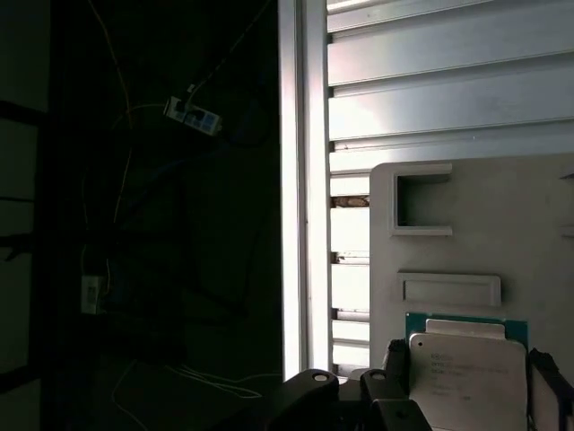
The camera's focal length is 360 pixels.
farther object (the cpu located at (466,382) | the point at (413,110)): point at (413,110)
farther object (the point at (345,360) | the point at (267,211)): point at (267,211)
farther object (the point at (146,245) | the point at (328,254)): point at (146,245)
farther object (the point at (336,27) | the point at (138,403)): point at (138,403)
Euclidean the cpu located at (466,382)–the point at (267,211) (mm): 917
